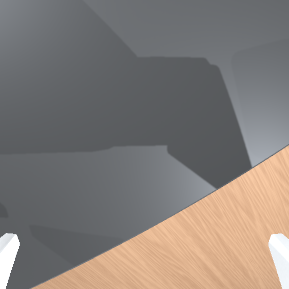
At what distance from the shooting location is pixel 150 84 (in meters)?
0.075

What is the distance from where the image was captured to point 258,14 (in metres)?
0.066

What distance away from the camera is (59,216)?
0.092 metres

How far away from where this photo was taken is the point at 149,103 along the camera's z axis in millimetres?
77

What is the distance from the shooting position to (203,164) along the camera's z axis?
85 millimetres

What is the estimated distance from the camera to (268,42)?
0.228ft

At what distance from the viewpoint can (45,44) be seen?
0.227 ft

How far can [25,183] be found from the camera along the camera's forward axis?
0.087 m

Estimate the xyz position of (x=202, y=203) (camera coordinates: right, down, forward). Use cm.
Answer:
(23.0, 23.2, 106.1)

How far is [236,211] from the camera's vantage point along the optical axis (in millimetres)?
1083
